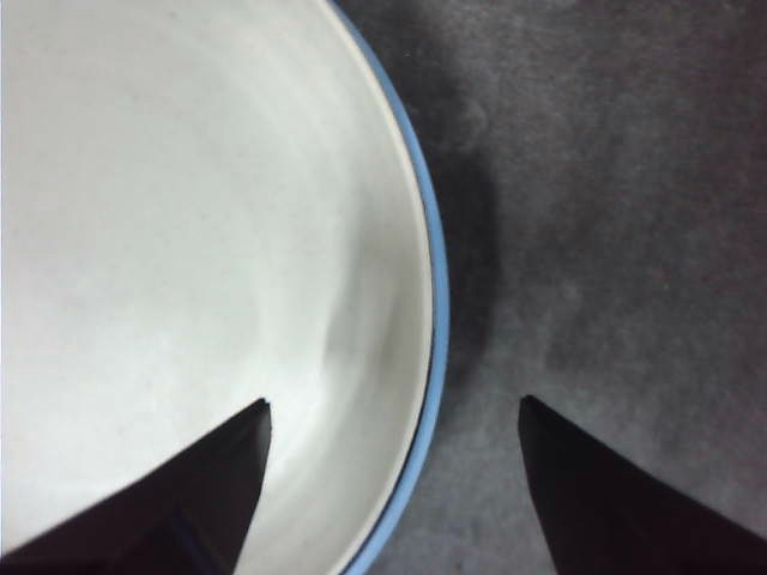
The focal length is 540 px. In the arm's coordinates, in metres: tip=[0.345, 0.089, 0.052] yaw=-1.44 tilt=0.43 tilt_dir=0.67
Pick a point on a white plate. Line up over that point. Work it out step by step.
White plate: pixel (219, 230)
Where the gripper would land: (401, 411)
Error right in the picture ≈ -0.055 m
Error up in the picture ≈ 0.044 m
Picture right, in the arm's axes = (cos(yaw), sin(yaw)) = (cos(-1.44), sin(-1.44)) = (0.130, -0.991)
Picture up, in the arm's axes = (-sin(yaw), cos(yaw)) = (0.991, 0.130)
Move = error right × picture right + error up × picture up = -0.055 × (0.130, -0.991) + 0.044 × (0.991, 0.130) = (0.036, 0.060) m
Goal = tip + move = (0.345, 0.089) + (0.036, 0.060) = (0.381, 0.149) m
Length of the move = √(0.036² + 0.060²) = 0.070 m
Already lined up (within 0.02 m)? 0.070 ≥ 0.02, so no
